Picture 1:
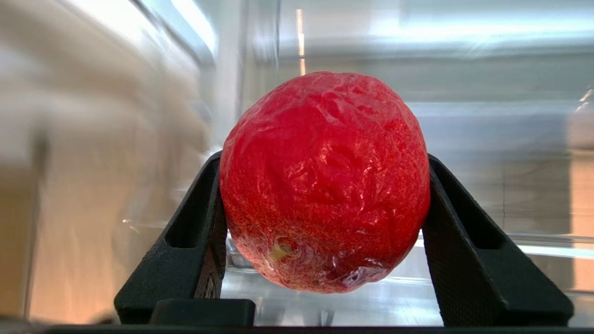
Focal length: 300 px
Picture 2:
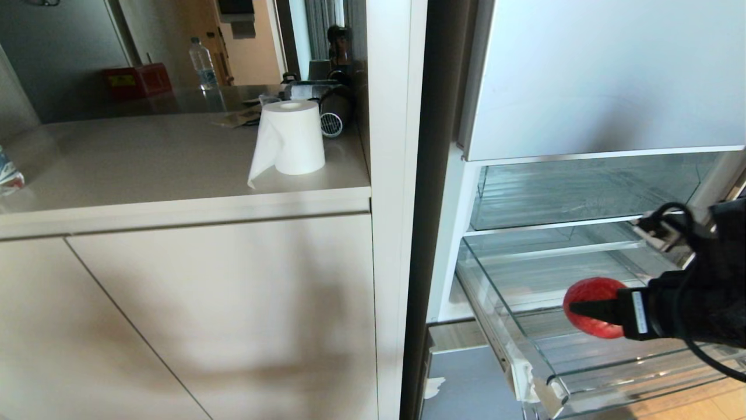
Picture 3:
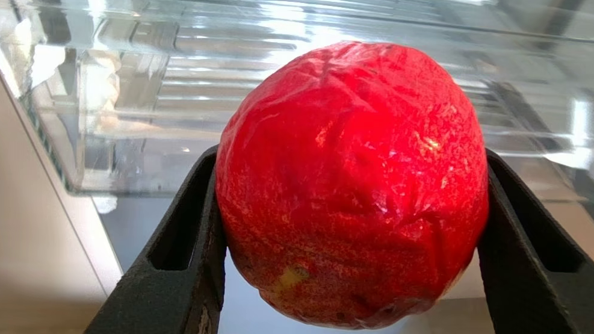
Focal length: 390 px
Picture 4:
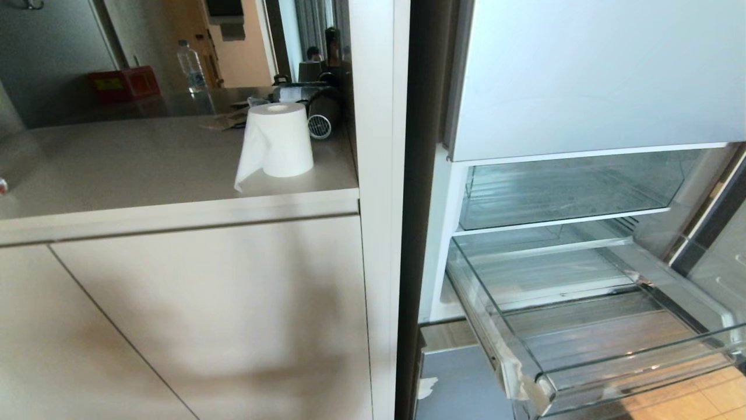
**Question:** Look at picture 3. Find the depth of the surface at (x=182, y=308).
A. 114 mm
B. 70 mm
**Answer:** B. 70 mm

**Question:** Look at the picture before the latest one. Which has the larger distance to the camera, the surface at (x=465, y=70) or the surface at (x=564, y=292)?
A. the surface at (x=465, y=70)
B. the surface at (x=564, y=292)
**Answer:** A. the surface at (x=465, y=70)

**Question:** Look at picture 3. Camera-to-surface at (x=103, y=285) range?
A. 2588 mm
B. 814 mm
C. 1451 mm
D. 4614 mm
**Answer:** B. 814 mm

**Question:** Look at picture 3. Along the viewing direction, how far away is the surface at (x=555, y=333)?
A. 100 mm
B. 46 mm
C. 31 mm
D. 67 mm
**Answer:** D. 67 mm

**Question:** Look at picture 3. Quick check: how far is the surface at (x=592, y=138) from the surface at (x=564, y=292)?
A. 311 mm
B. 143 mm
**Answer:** A. 311 mm

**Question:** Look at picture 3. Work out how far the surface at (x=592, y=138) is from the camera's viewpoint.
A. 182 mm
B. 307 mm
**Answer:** B. 307 mm

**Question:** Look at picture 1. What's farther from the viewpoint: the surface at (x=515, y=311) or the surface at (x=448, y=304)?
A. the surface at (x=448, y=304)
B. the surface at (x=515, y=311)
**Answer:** A. the surface at (x=448, y=304)

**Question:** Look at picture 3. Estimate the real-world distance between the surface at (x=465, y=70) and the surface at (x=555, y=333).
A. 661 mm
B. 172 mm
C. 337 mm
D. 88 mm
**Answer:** C. 337 mm

